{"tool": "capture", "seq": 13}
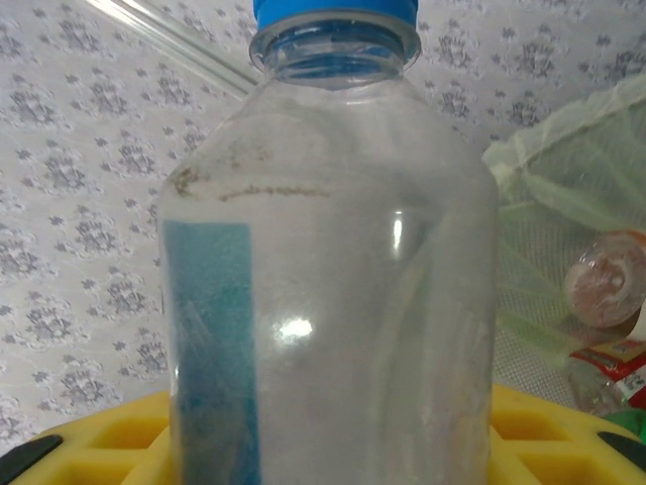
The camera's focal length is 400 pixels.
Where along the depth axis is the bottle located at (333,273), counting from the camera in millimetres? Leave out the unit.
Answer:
49
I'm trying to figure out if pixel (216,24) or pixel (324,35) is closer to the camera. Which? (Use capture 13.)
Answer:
pixel (324,35)
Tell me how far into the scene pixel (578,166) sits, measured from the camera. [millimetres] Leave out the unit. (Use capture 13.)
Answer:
193
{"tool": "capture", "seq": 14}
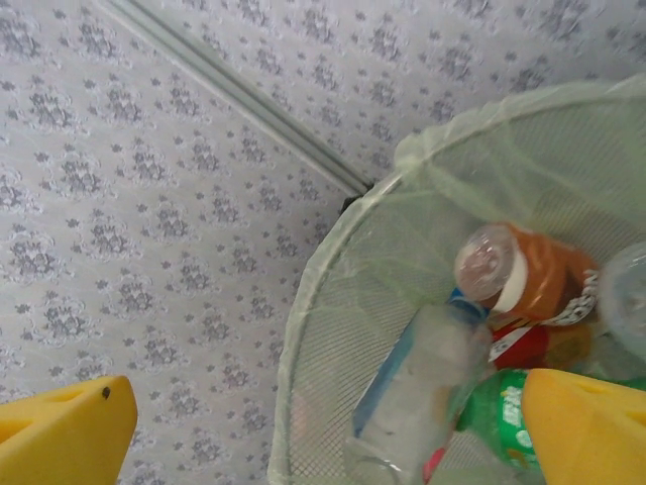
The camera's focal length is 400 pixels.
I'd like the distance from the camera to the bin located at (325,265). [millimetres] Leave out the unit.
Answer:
264
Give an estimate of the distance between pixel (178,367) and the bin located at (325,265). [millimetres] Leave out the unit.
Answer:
415
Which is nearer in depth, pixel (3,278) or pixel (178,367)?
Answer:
pixel (3,278)
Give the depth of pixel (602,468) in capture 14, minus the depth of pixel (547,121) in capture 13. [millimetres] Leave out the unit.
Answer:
-127
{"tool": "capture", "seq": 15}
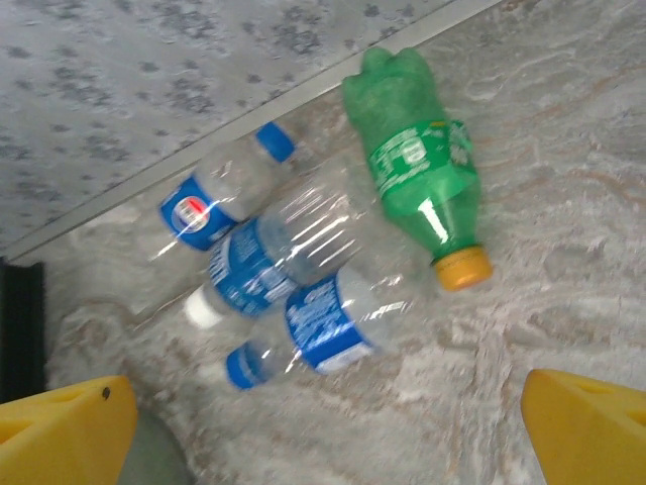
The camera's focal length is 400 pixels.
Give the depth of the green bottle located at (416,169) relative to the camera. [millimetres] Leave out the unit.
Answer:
220
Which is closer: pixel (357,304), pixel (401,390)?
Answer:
pixel (357,304)
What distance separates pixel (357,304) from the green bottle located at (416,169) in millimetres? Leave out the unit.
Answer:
83
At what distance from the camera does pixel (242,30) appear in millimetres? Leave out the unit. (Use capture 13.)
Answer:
521
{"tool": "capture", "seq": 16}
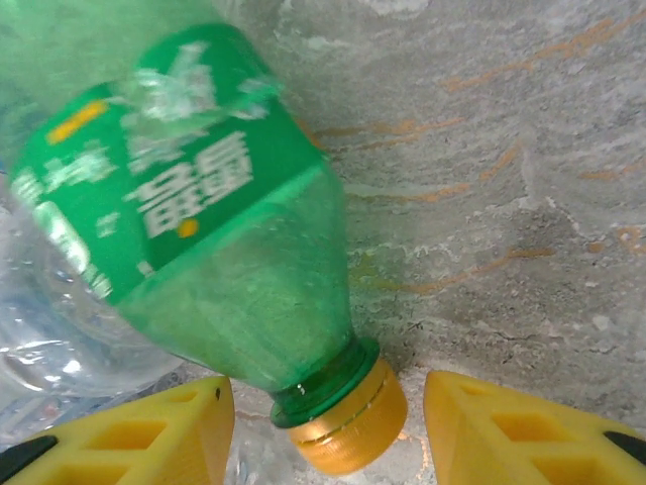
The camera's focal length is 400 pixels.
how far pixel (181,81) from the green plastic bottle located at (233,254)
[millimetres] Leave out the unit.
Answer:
33
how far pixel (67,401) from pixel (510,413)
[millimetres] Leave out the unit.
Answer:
125
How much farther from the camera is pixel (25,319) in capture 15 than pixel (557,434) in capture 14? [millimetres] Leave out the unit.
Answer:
349
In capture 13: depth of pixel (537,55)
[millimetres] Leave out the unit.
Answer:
413
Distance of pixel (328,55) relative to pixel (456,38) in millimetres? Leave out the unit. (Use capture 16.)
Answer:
37
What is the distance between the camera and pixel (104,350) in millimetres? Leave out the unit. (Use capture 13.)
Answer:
486
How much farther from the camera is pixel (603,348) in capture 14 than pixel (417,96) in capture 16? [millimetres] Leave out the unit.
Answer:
158
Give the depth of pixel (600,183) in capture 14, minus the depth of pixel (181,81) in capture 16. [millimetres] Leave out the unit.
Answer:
141
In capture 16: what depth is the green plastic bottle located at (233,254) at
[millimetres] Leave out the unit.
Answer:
72
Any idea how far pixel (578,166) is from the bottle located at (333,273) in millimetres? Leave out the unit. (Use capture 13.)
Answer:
195
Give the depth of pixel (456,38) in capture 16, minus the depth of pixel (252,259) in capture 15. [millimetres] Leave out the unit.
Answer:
-156
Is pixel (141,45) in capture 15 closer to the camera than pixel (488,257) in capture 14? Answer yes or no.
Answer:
No
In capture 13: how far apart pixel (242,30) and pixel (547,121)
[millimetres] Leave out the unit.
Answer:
451
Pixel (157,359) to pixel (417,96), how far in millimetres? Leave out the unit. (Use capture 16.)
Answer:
114
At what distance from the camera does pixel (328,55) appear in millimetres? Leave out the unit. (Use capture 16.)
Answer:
117
